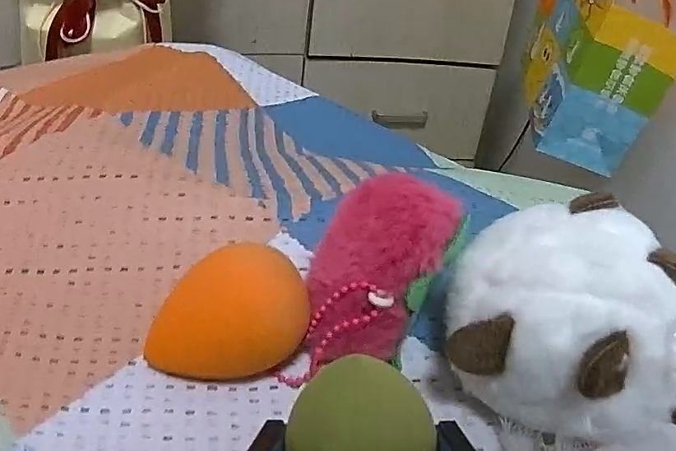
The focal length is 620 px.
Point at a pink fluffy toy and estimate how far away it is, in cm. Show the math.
Pixel: (391, 254)
Endpoints: (315, 249), (419, 303)
Apparent span = √((419 − 315)² + (303 − 249)²) = 117 px
Physical span ≈ 3.6 cm
Distance from the camera = focal length × physical span / apparent span = 620 × 3.6 / 117 = 19.1 cm
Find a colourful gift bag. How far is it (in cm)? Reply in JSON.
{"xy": [604, 90], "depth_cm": 58.9}
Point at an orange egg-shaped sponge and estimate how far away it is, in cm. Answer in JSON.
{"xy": [230, 312], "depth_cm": 17.6}
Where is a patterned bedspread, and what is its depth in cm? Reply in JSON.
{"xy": [86, 213], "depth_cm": 21.9}
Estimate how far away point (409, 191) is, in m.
0.188
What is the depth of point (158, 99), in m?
0.326
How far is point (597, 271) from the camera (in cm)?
15.9
